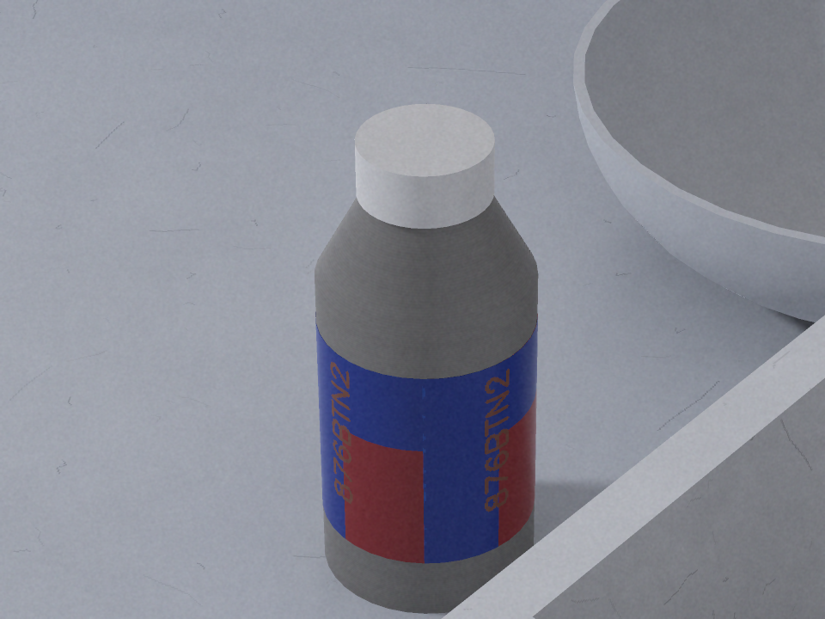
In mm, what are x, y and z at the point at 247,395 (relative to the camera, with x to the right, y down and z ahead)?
(-42, 22, 714)

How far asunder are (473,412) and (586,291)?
0.472 ft

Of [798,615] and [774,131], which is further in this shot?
[774,131]

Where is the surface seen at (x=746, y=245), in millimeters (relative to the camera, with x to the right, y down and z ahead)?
(81, -16, 686)

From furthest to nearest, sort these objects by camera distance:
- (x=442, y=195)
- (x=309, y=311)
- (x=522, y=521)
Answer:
1. (x=309, y=311)
2. (x=522, y=521)
3. (x=442, y=195)

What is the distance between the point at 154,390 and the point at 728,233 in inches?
5.96

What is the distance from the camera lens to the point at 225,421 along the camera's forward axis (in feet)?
2.315

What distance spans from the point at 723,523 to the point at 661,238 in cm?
21.8

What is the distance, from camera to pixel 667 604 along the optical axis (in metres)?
0.498

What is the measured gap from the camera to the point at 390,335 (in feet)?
1.973

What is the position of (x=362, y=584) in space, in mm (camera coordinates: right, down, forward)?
(-12, 63, 646)

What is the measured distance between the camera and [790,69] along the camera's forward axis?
2.659ft

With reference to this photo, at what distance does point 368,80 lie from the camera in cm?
84.5

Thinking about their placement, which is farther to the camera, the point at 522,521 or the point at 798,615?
the point at 522,521

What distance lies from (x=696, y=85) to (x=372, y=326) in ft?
0.739

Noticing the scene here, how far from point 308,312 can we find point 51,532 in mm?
108

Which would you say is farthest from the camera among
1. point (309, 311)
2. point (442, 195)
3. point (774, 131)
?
point (774, 131)

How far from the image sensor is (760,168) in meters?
0.792

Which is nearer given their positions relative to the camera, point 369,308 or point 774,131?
point 369,308

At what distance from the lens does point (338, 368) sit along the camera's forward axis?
0.616m

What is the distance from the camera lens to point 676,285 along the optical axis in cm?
75.3

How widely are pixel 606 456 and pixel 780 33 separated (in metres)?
0.177

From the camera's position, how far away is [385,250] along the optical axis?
600 mm
